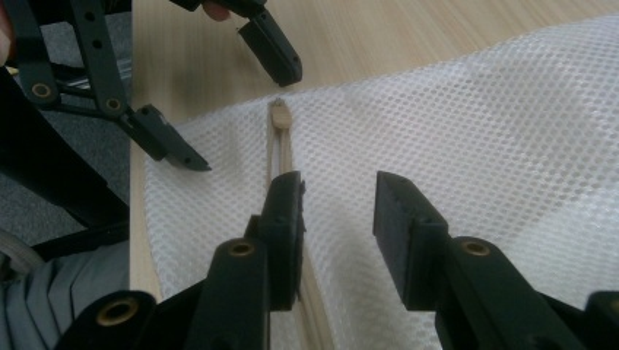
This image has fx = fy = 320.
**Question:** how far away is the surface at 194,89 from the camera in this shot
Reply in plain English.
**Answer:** In camera coordinates, the surface at 194,89 has a depth of 19.8 cm.

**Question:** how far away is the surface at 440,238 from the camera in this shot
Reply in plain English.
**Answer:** In camera coordinates, the surface at 440,238 has a depth of 6.9 cm.

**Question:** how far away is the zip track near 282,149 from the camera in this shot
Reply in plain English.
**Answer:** In camera coordinates, the zip track near 282,149 has a depth of 16.9 cm.

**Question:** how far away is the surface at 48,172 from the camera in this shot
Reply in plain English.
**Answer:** In camera coordinates, the surface at 48,172 has a depth of 28.7 cm.

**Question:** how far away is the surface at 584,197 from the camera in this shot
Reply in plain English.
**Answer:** In camera coordinates, the surface at 584,197 has a depth of 14.2 cm.

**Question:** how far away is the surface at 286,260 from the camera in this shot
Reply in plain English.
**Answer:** In camera coordinates, the surface at 286,260 has a depth of 7.1 cm.

